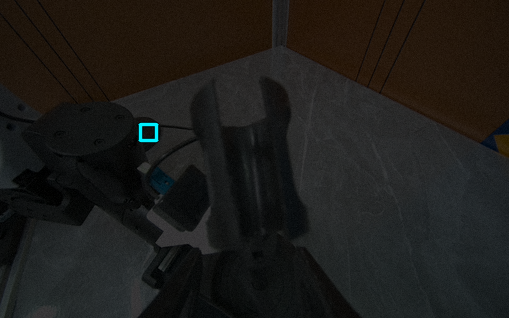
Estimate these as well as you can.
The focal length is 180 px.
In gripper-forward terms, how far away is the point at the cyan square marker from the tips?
11.5 inches.
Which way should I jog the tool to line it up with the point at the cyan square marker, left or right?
Left.
